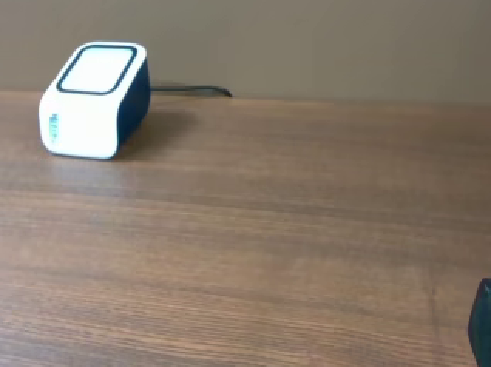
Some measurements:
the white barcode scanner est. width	11.2cm
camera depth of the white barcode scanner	50.0cm
